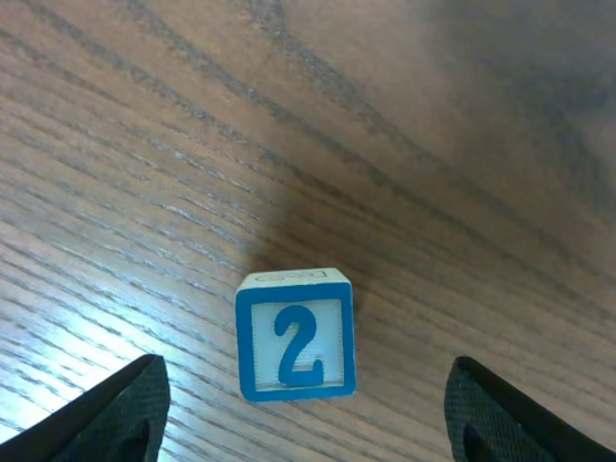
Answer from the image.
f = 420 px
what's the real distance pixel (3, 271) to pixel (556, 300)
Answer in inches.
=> Around 7.2 inches
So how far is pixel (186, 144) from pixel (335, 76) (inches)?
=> Around 2.1 inches
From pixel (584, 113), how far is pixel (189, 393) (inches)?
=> Around 6.4 inches
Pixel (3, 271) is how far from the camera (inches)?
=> Around 5.2 inches
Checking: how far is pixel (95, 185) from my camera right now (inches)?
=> Around 5.2 inches
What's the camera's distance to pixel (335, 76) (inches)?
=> Around 5.3 inches
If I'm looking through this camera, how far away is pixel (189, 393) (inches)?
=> Around 5.3 inches
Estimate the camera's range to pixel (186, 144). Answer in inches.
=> Around 5.3 inches
